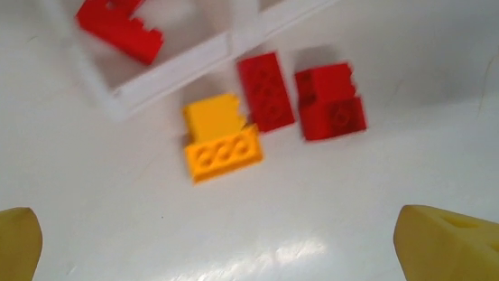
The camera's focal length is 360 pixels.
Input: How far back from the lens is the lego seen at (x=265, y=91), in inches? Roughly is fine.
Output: 12in
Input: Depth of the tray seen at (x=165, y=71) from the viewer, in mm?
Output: 260mm
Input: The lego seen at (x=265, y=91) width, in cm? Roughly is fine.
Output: 4cm
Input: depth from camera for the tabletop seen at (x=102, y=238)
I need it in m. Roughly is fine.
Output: 0.28m
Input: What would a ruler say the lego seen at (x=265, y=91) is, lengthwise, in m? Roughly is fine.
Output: 0.06m
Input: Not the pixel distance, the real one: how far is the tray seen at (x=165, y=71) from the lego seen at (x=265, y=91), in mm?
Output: 90mm
